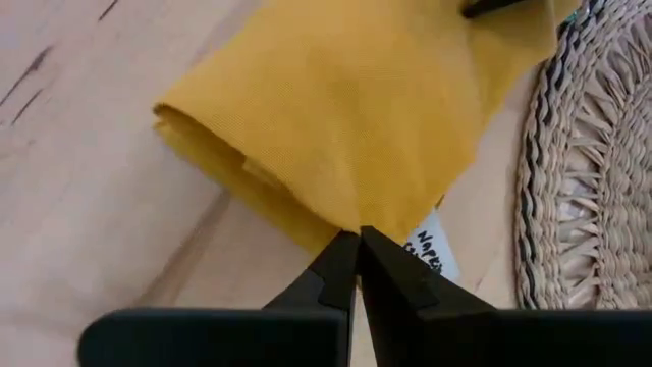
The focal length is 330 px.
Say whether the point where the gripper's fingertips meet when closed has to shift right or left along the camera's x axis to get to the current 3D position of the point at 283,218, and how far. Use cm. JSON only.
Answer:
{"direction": "left", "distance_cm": 2.9}

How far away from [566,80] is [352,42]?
5.38 inches

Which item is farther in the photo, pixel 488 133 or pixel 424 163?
pixel 488 133

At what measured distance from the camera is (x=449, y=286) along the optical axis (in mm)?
66

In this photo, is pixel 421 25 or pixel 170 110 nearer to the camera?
pixel 170 110

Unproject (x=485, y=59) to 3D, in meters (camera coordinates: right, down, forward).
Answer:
(0.082, -0.066, 0.171)

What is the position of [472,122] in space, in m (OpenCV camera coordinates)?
(0.072, -0.032, 0.166)

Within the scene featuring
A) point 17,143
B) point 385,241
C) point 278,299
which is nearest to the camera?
point 278,299

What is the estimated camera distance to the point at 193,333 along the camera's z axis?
34 millimetres

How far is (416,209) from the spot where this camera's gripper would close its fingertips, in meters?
0.048

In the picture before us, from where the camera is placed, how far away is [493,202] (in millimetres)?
176

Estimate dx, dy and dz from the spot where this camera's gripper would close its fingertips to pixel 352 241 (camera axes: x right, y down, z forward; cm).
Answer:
(-0.3, -0.4, -1.7)

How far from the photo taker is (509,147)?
0.594 ft

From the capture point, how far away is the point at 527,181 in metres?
0.179

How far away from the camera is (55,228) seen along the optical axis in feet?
0.379

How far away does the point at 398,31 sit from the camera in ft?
0.502

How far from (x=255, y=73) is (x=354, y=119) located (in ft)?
0.143

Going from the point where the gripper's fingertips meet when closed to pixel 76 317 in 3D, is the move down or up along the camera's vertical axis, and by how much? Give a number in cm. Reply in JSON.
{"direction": "down", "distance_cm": 2.8}

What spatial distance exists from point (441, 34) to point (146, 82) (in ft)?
0.445

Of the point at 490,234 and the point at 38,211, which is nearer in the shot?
the point at 38,211

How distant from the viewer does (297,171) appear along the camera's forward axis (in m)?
0.123

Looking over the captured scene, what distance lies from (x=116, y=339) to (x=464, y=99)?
169 millimetres

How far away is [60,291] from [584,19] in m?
0.295

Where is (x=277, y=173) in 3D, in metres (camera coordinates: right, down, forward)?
(-0.018, -0.005, 0.119)

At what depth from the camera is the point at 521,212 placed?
179 millimetres

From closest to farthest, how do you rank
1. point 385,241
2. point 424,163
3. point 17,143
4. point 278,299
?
point 278,299, point 385,241, point 17,143, point 424,163
